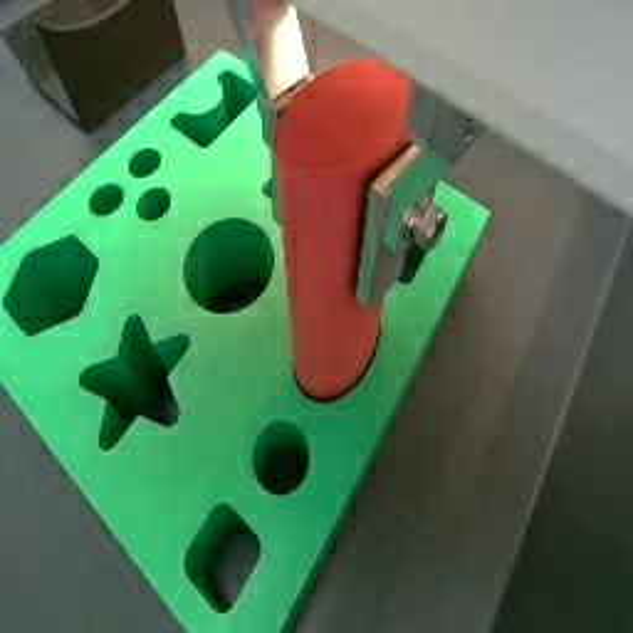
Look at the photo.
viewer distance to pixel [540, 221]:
30.6 centimeters
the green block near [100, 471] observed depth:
18.1 centimeters
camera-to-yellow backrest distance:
yellow backrest not found
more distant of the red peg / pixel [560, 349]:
pixel [560, 349]
